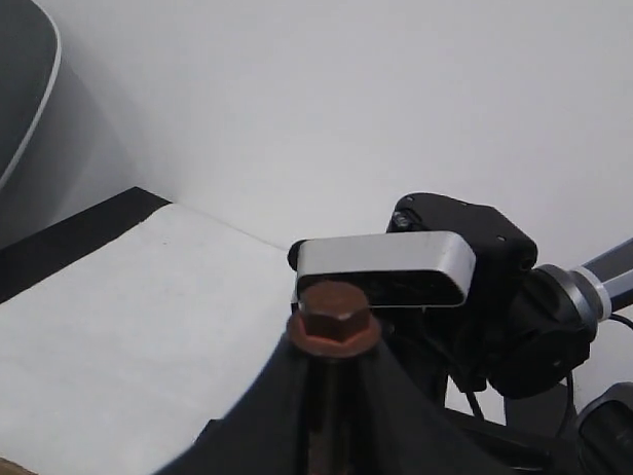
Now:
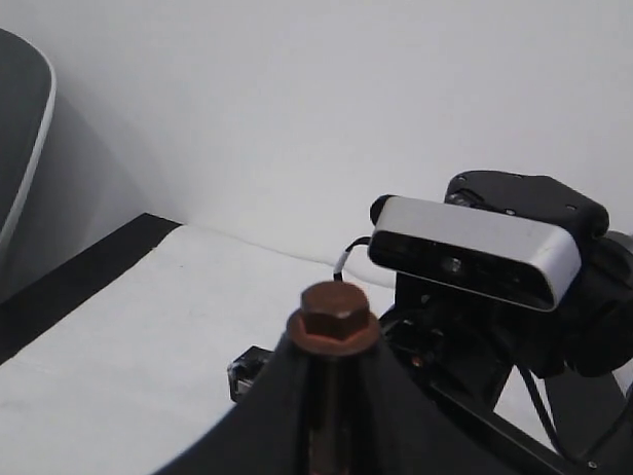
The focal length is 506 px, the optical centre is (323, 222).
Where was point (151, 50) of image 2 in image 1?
[159, 27]
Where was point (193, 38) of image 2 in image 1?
[202, 20]
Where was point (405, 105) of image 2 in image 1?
[401, 112]
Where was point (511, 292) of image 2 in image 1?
moved
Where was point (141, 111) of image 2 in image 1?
[142, 86]
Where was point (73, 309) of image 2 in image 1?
[53, 274]
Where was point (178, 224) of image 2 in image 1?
[167, 202]
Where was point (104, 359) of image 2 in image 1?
[77, 325]
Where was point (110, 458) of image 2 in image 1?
[72, 421]
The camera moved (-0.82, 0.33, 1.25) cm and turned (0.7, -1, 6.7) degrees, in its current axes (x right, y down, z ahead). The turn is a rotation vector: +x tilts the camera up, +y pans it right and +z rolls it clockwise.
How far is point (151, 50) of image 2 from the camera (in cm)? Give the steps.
In image 1: (159, 27)
Lens distortion: small
Corrected for the turn = (159, 27) rotated by (-0.7, 1, -6.7) degrees = (148, 55)
Parallax in y = 55 - 50 = 5 px, too small to triangulate
Depth ≈ 69.9 cm
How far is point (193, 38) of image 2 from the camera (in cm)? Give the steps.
In image 1: (202, 20)
Lens distortion: small
Corrected for the turn = (202, 20) rotated by (-0.7, 1, -6.7) degrees = (190, 43)
Parallax in y = 43 - 38 = 5 px, too small to triangulate
Depth ≈ 67.4 cm
